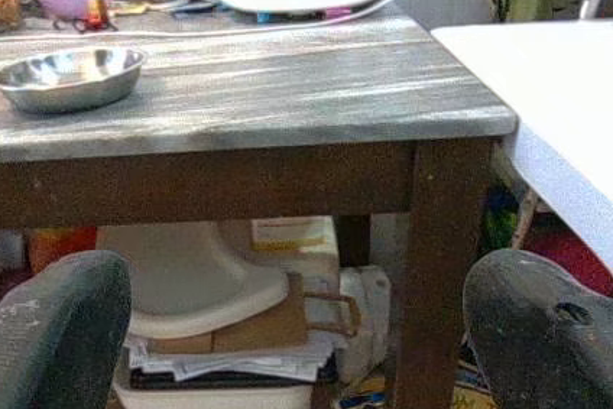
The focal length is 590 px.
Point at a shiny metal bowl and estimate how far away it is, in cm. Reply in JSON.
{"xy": [52, 90], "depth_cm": 46.5}
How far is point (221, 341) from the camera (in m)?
0.905
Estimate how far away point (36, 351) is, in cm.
6.6
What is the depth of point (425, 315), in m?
0.554
